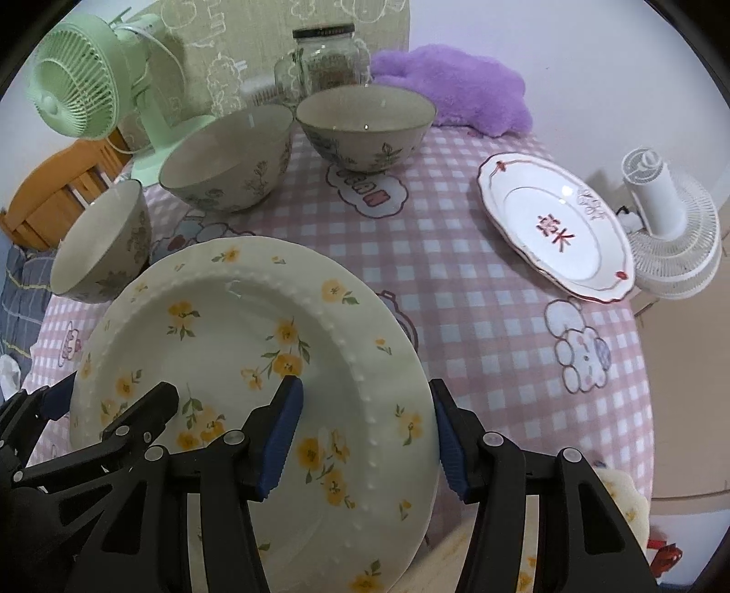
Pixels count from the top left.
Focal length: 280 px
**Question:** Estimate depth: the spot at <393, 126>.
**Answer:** 9.2 inches

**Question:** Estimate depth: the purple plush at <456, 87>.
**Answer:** 9.7 inches

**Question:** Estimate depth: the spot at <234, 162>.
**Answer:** 8.9 inches

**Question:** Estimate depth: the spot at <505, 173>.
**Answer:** 8.6 inches

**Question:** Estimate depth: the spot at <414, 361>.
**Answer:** 4.1 inches

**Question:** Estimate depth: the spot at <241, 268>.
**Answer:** 5.0 inches

